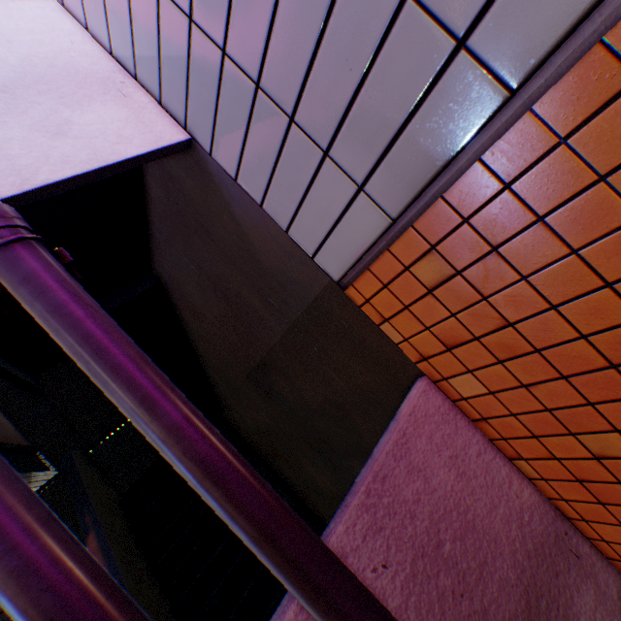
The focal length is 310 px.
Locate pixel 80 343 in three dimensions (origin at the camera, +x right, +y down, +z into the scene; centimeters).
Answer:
(-88, 12, 119)

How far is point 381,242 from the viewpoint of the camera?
6.20ft

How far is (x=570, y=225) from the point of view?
1251 mm

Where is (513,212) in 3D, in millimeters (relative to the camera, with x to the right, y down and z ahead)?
(882, -423, 1348)

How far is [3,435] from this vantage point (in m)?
7.29

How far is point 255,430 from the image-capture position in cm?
676

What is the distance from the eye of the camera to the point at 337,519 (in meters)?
1.70

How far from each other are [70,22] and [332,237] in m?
2.67

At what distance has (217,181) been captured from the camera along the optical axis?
2506 mm

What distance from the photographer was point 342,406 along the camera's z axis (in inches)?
136

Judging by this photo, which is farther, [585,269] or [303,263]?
[303,263]

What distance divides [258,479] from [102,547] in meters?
4.18

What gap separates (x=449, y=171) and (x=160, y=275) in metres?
4.38

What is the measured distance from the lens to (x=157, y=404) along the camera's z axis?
1.19m

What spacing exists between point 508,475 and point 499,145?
219cm

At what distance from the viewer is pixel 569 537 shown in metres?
2.20

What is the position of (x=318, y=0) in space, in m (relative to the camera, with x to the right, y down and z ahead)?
(0.04, -1.34, 1.34)

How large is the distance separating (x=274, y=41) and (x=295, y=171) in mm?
626

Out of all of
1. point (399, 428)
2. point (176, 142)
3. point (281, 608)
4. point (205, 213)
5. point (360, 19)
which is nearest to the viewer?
point (360, 19)

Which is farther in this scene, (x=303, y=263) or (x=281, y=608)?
(x=303, y=263)

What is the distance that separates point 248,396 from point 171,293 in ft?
7.24

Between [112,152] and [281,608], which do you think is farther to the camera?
[112,152]

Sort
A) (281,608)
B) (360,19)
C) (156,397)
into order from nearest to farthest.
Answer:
1. (156,397)
2. (360,19)
3. (281,608)
